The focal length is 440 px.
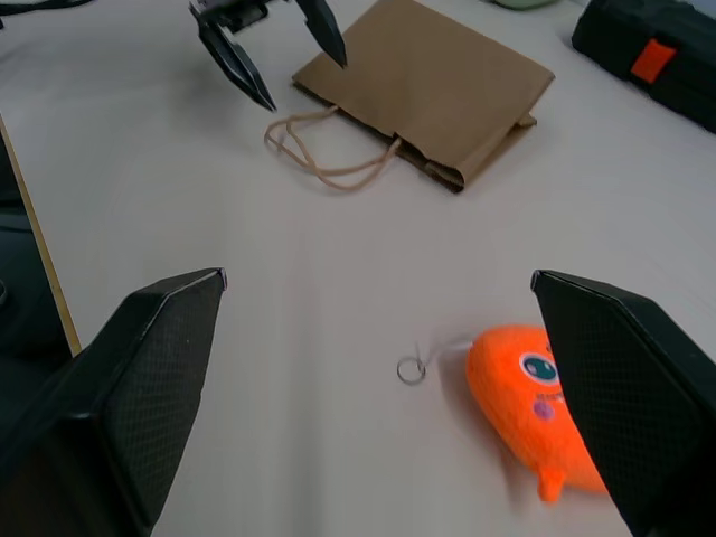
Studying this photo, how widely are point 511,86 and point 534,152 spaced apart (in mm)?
61

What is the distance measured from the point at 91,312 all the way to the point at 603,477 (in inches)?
9.87

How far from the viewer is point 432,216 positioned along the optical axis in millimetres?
324

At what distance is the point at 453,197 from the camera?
0.339m

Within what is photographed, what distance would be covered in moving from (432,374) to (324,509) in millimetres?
89

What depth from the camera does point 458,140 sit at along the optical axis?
347 millimetres

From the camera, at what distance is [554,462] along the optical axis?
0.635 feet

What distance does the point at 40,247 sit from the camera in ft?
0.875

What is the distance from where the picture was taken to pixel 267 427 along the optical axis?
8.49 inches

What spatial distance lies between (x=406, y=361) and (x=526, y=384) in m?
0.065

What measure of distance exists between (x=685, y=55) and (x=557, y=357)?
0.502 metres

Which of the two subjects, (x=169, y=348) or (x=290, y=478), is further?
(x=290, y=478)

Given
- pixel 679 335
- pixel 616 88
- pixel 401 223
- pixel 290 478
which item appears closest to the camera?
pixel 679 335

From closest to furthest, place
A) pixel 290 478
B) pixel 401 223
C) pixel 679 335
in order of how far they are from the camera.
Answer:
pixel 679 335 < pixel 290 478 < pixel 401 223

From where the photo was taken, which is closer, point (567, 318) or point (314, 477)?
point (567, 318)

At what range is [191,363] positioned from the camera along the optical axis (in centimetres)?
8.0

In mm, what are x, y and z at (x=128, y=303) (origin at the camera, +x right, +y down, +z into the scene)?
(-36, 6, 72)

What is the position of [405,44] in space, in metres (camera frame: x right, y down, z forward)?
(0.048, -0.195, 0.384)

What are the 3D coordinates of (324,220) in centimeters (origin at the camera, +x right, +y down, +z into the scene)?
(-1.8, -3.2, 30.7)

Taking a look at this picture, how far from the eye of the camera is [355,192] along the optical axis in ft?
1.078

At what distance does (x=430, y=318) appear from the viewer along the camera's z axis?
26.7cm

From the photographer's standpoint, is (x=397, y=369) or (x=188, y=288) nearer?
(x=188, y=288)

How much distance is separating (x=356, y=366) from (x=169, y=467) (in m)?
0.176
